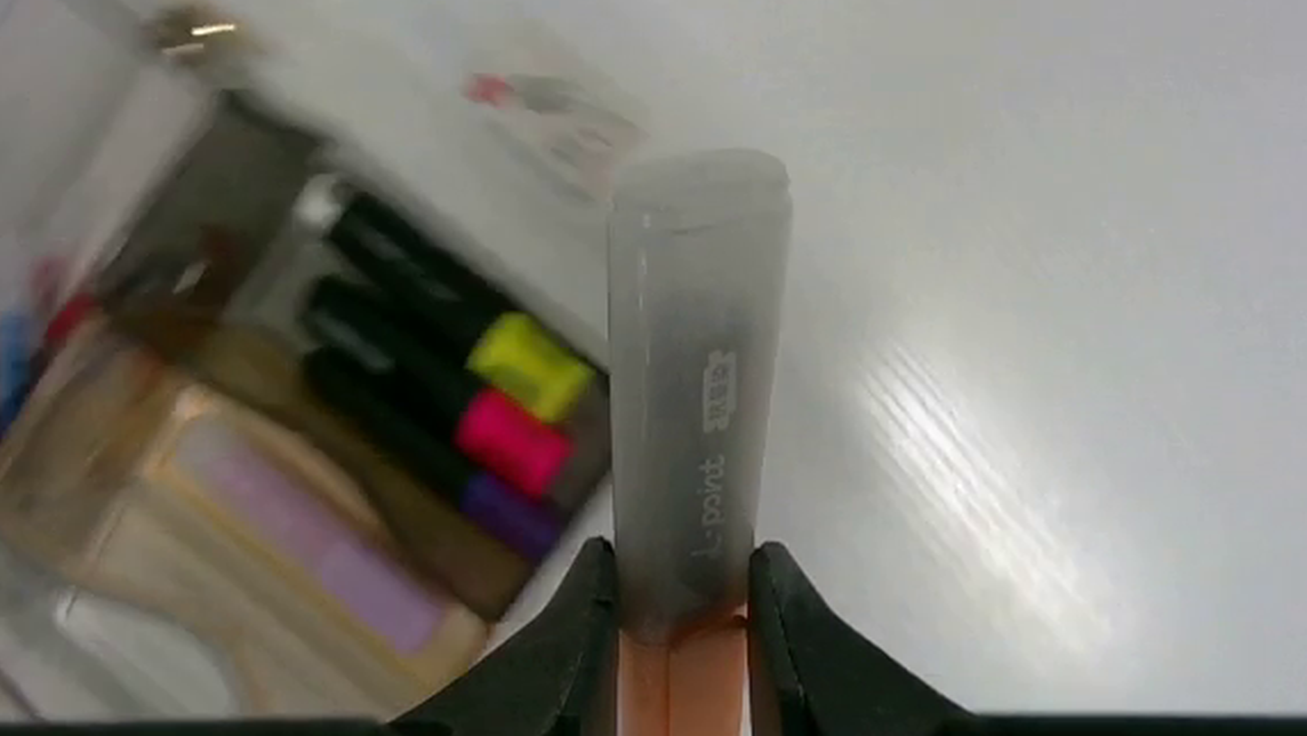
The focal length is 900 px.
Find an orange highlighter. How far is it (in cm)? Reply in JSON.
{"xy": [700, 220], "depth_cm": 10.3}
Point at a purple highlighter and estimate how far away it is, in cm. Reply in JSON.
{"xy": [364, 396], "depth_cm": 30.0}
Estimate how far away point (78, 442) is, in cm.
31.1
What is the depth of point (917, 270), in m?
0.29
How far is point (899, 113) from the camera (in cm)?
28.8
